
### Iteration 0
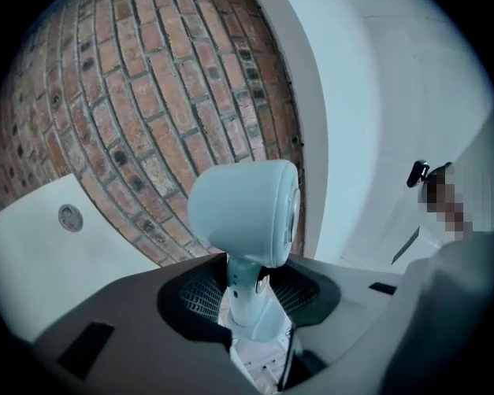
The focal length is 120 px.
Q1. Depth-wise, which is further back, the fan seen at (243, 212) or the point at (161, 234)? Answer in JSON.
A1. {"result": "point at (161, 234)"}

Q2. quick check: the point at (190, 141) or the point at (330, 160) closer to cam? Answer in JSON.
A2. {"result": "point at (190, 141)"}

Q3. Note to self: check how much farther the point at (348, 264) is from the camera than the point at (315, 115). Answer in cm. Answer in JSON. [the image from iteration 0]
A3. {"result_cm": 187.5}

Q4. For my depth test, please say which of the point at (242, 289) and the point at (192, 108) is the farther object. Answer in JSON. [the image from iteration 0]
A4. {"result": "point at (192, 108)"}


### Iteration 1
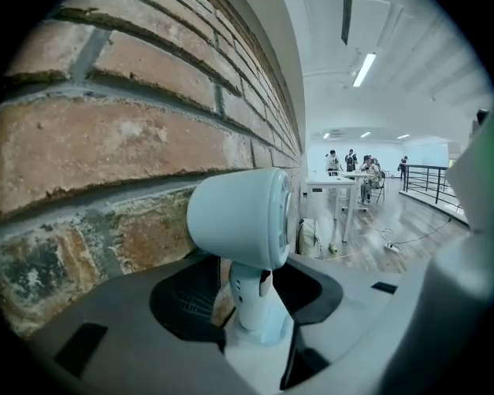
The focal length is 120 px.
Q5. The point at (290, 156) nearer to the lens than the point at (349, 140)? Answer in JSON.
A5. {"result": true}

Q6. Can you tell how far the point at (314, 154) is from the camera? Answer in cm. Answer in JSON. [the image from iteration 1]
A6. {"result_cm": 369.0}

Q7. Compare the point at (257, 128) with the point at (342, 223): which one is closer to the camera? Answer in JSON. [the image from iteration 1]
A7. {"result": "point at (257, 128)"}

